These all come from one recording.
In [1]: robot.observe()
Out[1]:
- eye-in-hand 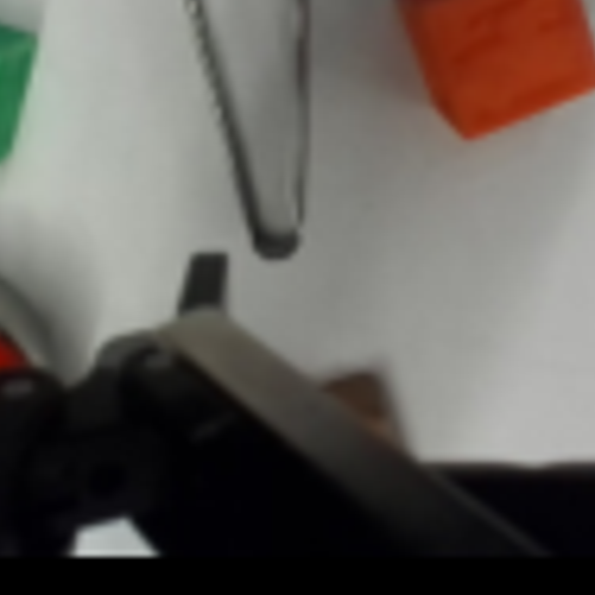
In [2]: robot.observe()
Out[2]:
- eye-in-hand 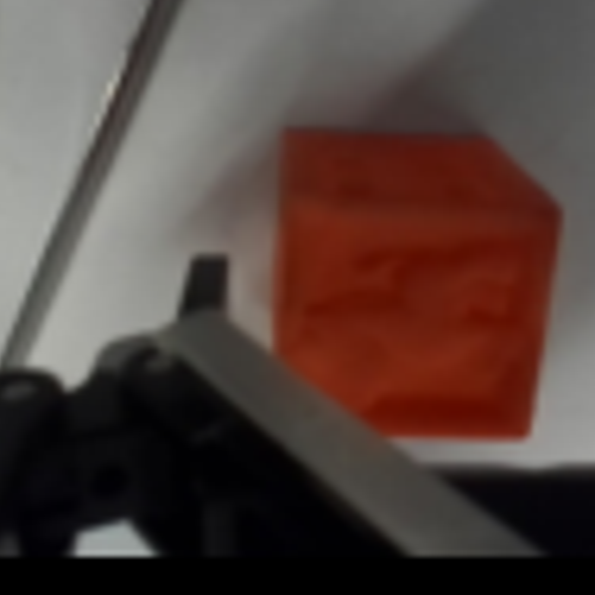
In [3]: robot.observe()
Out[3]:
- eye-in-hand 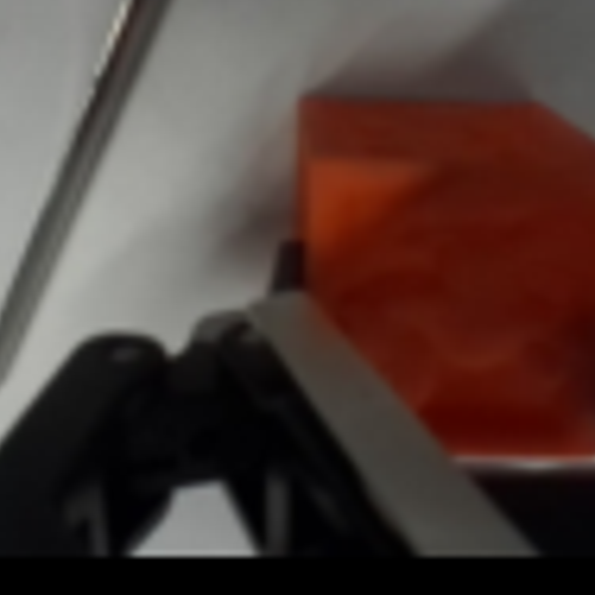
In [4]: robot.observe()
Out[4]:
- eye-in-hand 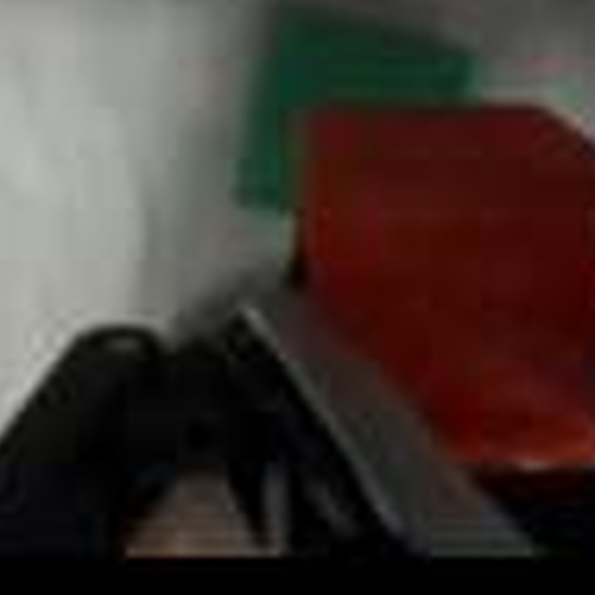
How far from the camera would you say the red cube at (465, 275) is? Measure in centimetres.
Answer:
12.5 centimeters
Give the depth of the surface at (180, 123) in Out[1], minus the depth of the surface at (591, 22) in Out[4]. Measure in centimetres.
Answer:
8.7 centimeters
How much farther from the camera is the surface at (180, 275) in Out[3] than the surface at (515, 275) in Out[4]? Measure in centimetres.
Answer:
5.9 centimeters
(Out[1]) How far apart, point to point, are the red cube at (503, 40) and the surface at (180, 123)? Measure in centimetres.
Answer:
14.1 centimeters
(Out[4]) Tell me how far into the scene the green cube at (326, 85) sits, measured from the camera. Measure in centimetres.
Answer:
19.6 centimeters
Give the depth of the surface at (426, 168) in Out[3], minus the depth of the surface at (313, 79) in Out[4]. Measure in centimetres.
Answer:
-7.3 centimeters
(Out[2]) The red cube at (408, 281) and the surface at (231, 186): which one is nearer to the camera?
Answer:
The red cube at (408, 281)
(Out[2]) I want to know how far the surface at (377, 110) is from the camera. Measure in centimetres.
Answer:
19.4 centimeters
